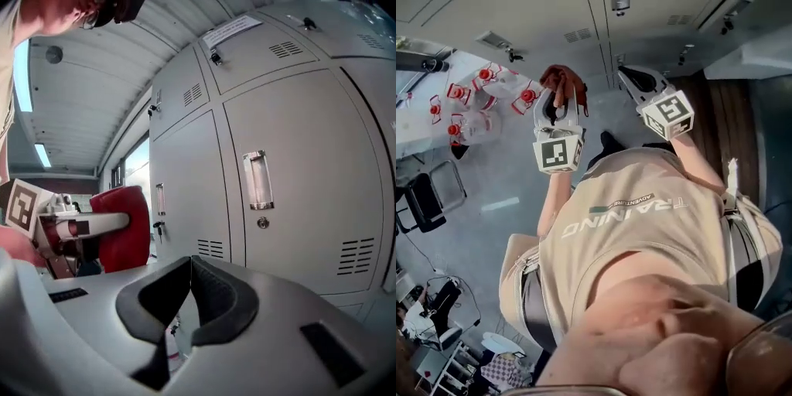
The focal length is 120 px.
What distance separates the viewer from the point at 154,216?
393 millimetres

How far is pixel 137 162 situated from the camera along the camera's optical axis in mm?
2172

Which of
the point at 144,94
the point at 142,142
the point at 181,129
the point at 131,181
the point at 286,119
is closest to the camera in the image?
the point at 286,119

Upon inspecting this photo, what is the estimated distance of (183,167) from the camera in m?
0.308

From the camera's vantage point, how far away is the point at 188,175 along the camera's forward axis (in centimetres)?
29.9

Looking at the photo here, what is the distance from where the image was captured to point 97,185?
3.190 metres

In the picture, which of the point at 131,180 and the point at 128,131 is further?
the point at 131,180

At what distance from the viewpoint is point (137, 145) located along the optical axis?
2137 mm

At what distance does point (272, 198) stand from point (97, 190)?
463.0 cm

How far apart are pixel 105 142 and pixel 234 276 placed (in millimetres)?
3382

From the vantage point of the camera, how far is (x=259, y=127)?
190mm

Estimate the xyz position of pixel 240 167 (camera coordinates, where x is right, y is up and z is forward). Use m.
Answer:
(0.083, 0.057, 0.217)

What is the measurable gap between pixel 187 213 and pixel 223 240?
0.113 m

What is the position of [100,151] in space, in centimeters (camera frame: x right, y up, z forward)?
(-260.2, 126.5, 243.0)

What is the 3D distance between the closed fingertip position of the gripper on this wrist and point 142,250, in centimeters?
8.2

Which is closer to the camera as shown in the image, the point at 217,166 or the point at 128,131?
the point at 217,166

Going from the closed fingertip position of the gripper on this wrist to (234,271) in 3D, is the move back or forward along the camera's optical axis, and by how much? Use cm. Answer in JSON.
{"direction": "back", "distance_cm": 2.7}

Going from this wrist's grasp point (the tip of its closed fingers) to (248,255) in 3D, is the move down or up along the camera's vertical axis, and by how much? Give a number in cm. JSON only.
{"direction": "down", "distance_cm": 5.8}

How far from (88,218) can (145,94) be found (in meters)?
1.875

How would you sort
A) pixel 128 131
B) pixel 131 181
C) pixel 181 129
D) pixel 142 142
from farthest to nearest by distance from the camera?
pixel 131 181
pixel 142 142
pixel 128 131
pixel 181 129

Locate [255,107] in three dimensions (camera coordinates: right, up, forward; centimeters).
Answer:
(11.8, 18.3, 19.0)

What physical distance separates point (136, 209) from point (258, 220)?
0.674 ft

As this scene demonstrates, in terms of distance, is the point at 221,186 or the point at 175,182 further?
the point at 175,182

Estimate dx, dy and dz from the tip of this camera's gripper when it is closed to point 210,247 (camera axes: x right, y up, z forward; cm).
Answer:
(4.1, -6.2, 15.3)

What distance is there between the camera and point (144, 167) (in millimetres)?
1978

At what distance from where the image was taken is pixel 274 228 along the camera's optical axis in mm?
180

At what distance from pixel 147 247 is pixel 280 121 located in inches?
12.11
